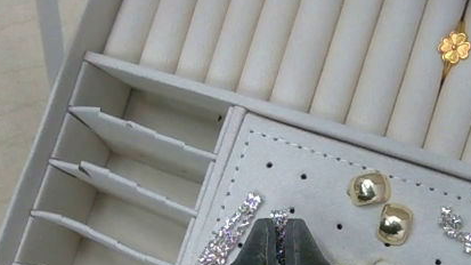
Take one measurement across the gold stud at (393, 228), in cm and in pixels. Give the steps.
Actual size ≈ 1.3 cm
Endpoints: (390, 243), (399, 204)
Size in pixels = √((399 - 390)² + (243 - 204)²) = 40 px
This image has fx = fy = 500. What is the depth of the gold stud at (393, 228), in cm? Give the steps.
Distance from the camera = focal length × actual size / size in pixels = 500 × 1.3 / 40 = 16.2 cm
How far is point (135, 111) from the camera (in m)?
0.214
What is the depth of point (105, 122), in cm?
18.2
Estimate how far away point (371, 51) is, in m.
0.172
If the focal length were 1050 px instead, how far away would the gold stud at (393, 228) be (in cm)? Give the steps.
Distance from the camera = focal length × actual size / size in pixels = 1050 × 1.3 / 40 = 34.1 cm
